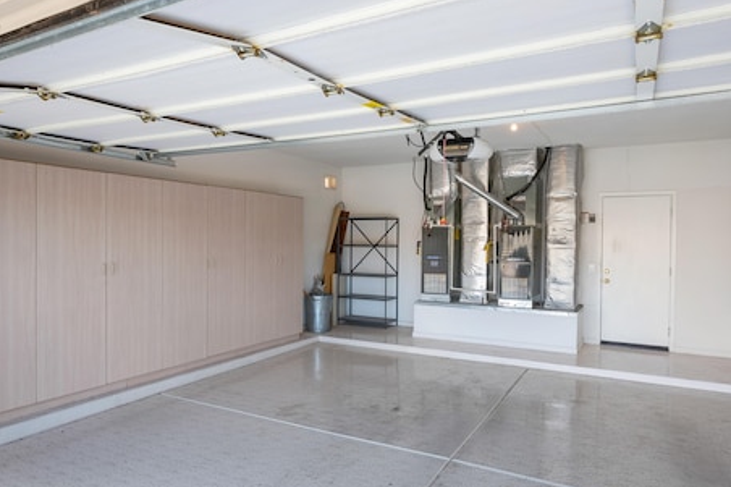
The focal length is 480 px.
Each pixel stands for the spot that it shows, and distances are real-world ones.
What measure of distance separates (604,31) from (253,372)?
14.6ft

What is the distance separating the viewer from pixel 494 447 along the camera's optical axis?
10.8 ft

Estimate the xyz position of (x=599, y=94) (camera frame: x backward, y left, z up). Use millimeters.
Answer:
(-2515, -1221, 779)

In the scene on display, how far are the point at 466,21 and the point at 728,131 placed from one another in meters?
5.02

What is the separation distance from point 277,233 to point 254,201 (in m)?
0.54

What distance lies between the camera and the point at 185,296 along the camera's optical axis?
4.71 metres

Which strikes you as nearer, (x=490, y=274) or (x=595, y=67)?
(x=595, y=67)

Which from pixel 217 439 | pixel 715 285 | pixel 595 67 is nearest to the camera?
pixel 595 67

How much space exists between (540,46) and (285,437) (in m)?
2.95

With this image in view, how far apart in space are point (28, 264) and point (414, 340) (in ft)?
14.5

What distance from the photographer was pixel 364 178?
764 cm

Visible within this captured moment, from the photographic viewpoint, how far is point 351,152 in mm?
6434

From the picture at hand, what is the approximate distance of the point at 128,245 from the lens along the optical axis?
4192mm

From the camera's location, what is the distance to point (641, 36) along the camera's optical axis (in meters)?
1.73

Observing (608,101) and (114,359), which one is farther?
(114,359)

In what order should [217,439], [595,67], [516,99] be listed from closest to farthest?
[595,67] < [516,99] < [217,439]

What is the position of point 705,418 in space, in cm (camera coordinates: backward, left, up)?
(-384, -272, -140)

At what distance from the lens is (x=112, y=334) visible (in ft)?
13.4

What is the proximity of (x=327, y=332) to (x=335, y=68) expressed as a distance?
511 centimetres

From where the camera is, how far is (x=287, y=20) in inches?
65.1

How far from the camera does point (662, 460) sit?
3.12m

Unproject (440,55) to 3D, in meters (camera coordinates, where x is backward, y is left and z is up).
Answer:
(-1.99, -0.31, 0.78)

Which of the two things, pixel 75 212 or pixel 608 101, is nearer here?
pixel 608 101
